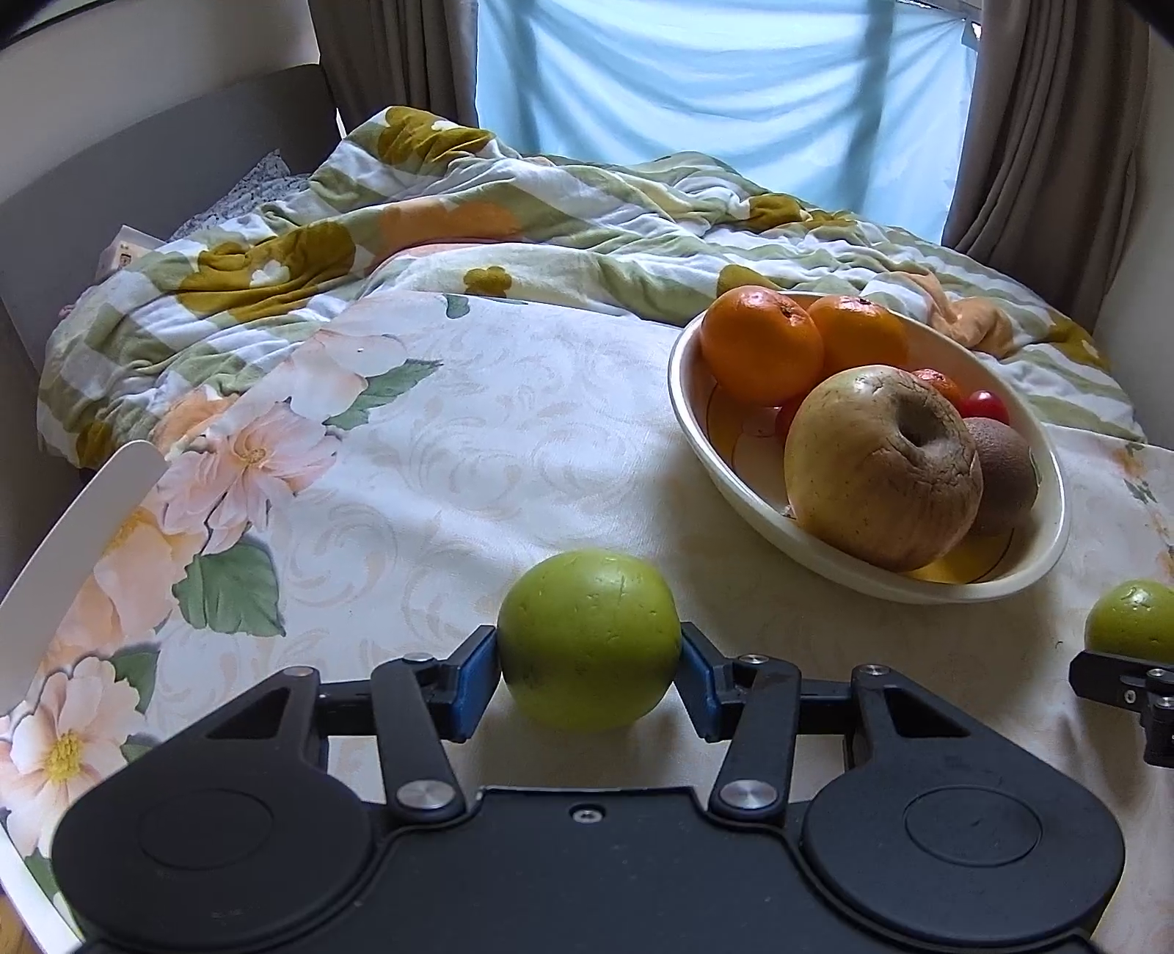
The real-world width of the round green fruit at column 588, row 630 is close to 4cm.
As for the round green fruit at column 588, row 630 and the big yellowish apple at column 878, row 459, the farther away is the big yellowish apple.
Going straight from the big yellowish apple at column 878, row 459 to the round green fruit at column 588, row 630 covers 10cm.
